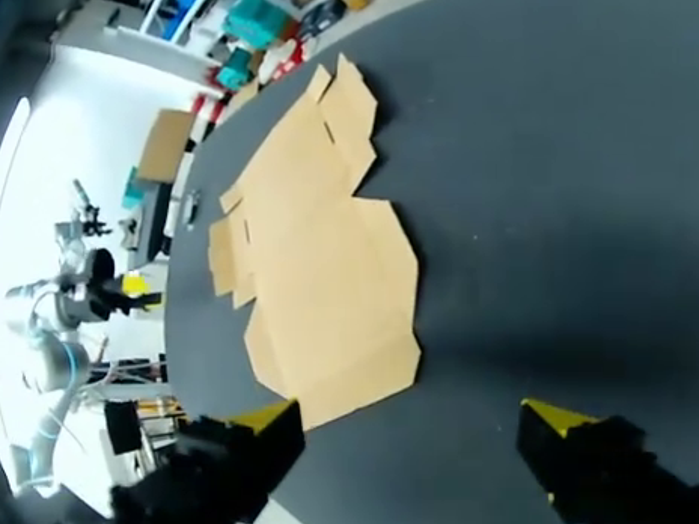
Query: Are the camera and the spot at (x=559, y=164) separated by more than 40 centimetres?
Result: no
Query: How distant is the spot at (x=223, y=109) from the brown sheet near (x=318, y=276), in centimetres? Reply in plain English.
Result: As the crow flies, the brown sheet near (x=318, y=276) to the spot at (x=223, y=109) is 372.9 centimetres.
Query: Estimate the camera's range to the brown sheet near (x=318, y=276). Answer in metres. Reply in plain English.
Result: Relative to the camera, the brown sheet near (x=318, y=276) sits at a depth of 0.319 metres.
